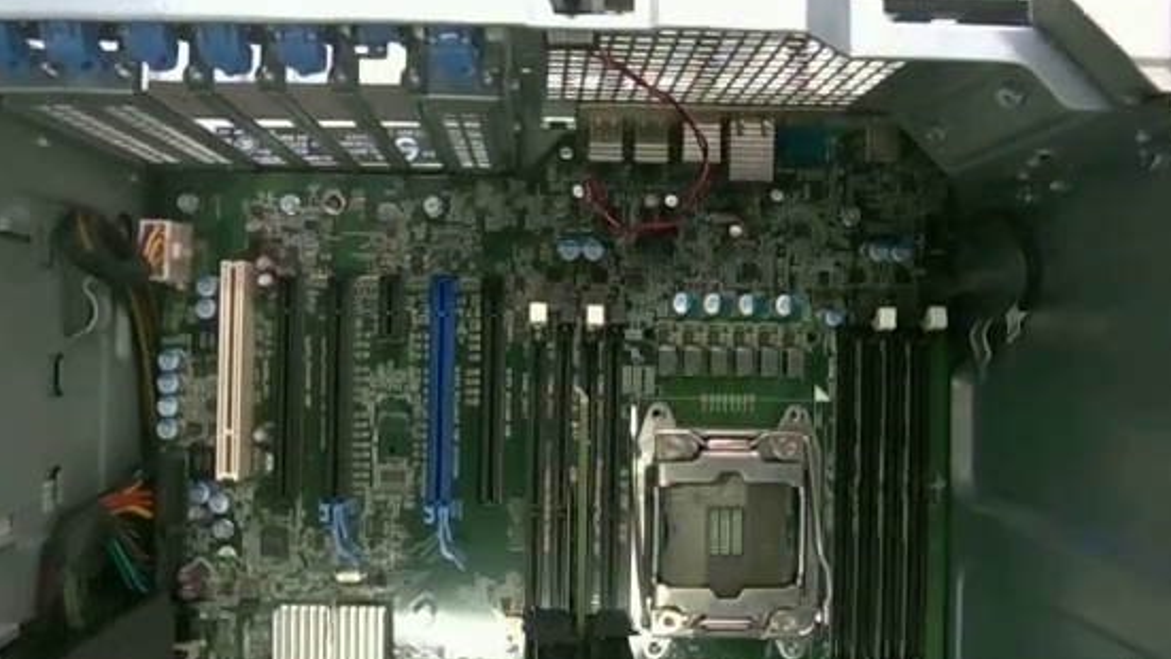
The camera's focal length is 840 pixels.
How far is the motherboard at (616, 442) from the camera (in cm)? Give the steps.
True size ≈ 30.8 cm
Endpoints: (185, 454), (946, 434)
Size in pixels = sqrt((946 - 185)^2 + (454 - 434)^2) = 761 px
Distance from the camera = focal length * true size / size in pixels = 840 * 30.8 / 761 = 34.0 cm
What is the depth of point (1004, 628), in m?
0.301
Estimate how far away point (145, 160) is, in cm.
32.6
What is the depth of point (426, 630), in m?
0.337
